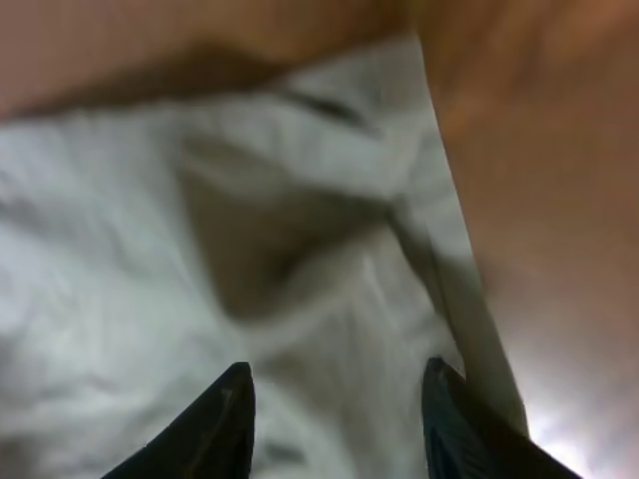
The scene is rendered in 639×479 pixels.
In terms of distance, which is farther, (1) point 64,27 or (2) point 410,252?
(1) point 64,27

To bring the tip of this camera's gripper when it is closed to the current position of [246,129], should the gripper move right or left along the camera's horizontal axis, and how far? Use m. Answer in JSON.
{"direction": "left", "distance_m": 0.040}

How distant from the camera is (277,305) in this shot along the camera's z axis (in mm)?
237

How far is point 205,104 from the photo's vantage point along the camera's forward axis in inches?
8.99

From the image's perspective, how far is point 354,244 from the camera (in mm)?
219

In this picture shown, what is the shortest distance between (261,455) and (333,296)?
11.1cm

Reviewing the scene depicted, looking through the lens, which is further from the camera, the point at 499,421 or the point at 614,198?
the point at 614,198

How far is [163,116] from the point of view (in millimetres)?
236

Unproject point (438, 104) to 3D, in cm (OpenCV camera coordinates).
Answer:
(5.5, -6.3, 19.8)

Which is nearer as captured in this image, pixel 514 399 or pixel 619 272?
pixel 619 272

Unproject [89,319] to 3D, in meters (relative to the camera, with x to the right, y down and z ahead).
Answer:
(-0.143, 0.050, 0.273)

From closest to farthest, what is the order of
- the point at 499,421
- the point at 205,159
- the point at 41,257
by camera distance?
1. the point at 499,421
2. the point at 205,159
3. the point at 41,257

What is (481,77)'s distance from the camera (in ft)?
0.629

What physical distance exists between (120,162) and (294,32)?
12.2 centimetres

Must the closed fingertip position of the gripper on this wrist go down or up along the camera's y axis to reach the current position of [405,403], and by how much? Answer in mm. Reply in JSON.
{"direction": "down", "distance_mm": 52}

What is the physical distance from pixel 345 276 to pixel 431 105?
0.093m

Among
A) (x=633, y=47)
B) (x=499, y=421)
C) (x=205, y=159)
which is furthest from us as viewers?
(x=205, y=159)

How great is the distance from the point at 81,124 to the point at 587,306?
0.284 metres

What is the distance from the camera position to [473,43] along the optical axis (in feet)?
0.624

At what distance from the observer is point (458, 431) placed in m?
0.069

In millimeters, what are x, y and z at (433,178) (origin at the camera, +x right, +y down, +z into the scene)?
(54, -29, 204)

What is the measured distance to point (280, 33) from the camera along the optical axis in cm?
21.2

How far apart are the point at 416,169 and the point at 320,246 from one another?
6.2cm

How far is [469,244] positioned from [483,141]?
0.158 ft

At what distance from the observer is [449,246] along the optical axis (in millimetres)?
207

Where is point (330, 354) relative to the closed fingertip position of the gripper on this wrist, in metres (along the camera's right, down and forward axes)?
(0.003, 0.028, 0.138)

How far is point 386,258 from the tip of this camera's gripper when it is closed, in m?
0.128
